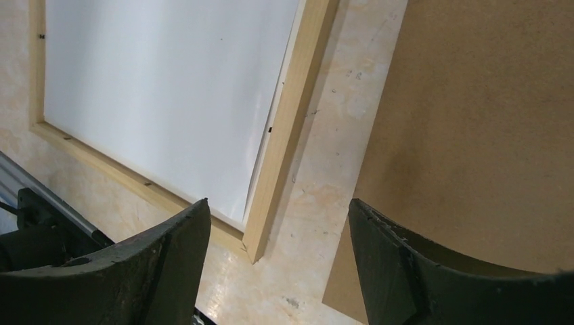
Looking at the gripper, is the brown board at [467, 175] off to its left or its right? right
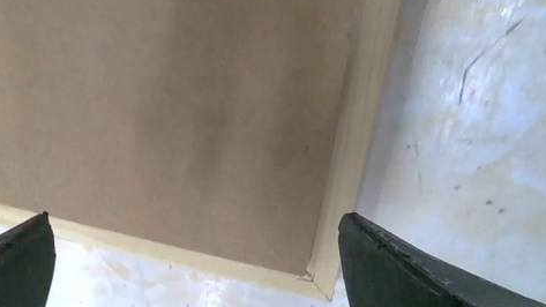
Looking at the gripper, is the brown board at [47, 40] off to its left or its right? left
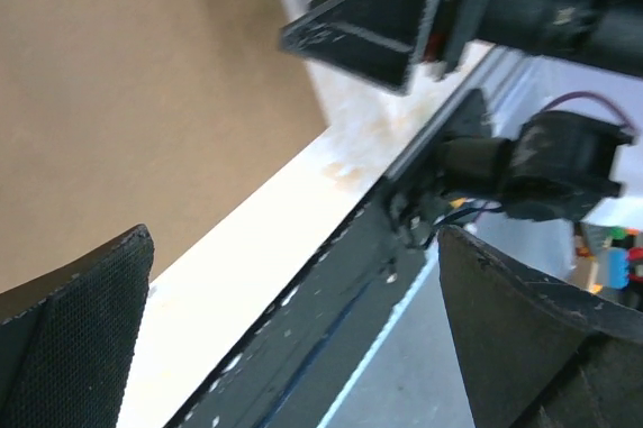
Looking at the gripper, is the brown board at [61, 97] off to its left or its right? left
